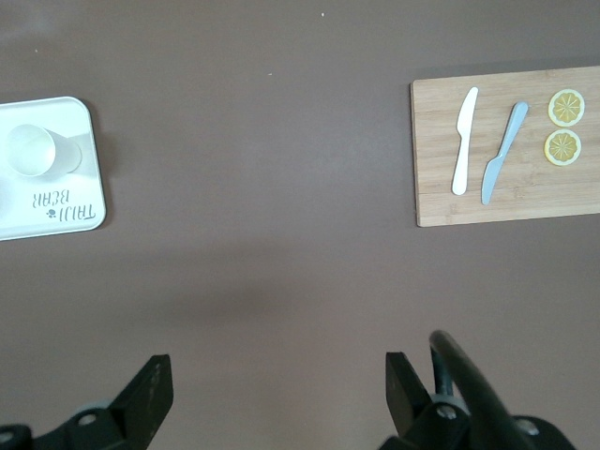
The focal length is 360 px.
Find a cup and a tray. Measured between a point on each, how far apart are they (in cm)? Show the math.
Cup: pixel (38, 152), depth ≈ 58.6 cm
Tray: pixel (42, 205), depth ≈ 60.9 cm
Gap in the image plane ≈ 8.7 cm
Depth gap = 60.9 - 58.6 = 2.3 cm
Total distance = sqrt(gap in the image plane^2 + depth gap^2) = sqrt(8.7^2 + 2.3^2) = 9.0 cm
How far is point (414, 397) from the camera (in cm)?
11.4
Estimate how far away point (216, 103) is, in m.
0.60
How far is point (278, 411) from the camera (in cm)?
64.7
